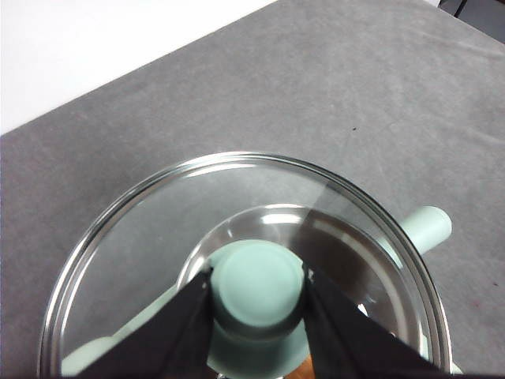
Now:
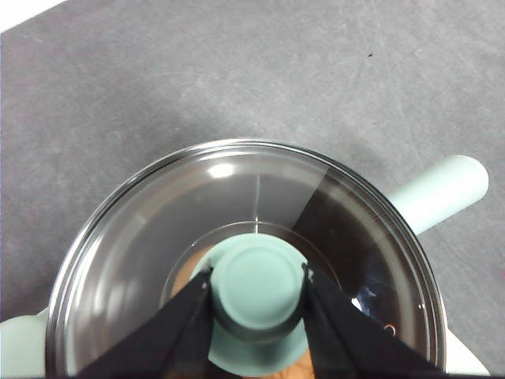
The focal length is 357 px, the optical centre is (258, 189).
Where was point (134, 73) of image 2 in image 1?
[165, 143]
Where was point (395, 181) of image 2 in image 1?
hidden
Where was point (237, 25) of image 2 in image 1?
[247, 105]
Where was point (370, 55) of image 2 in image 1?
[354, 129]
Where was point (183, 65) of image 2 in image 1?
[205, 136]
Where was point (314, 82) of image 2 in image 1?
[311, 150]
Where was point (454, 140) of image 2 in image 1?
[425, 195]
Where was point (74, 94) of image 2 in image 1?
[116, 160]
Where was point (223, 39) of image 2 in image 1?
[237, 116]
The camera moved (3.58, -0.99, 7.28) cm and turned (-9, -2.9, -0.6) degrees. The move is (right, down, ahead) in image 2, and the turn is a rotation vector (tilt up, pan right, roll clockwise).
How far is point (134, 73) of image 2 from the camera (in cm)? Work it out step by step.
Same point in image 1: (165, 143)
Lens distortion: small
With the camera's turn undone = (165, 143) rotated by (9, 2.9, 0.6) degrees = (182, 84)
Parallax in x = 182 - 134 = 48 px
Pixels from centre = 182 - 258 = -76 px
Depth = (focal length * move right - pixels from centre * move ahead) / parallax = (357 * 3.58 - (-76) * 7.28) / 48 = (1278.06 - (-553.28)) / 48 = 1831.34 / 48 = 38.2 cm
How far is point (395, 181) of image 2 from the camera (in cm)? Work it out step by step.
Same point in image 1: hidden, so can't triangulate
Depth by eye ≈ 34.6 cm
